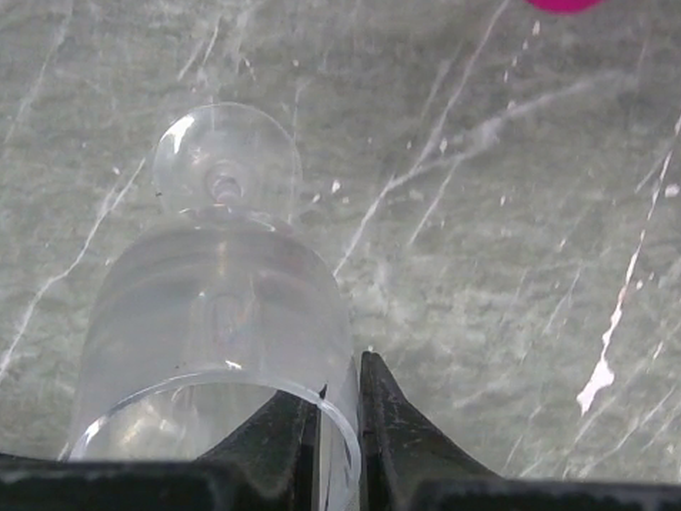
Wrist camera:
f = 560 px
- Can you tell how far the point at (480, 260) is from the camera?
- roughly 34.0 centimeters
- How far does the point at (343, 254) sit from the point at (16, 346)?
- roughly 20.7 centimeters
- Distance of the point at (491, 254) from the lens?
- roughly 34.0 centimeters
- Camera distance of the point at (343, 254)?
- roughly 33.7 centimeters
- Camera-to-point at (341, 24) range?
- roughly 31.6 centimeters
- Estimate how far from the lens the point at (376, 149) is.
- roughly 32.7 centimeters
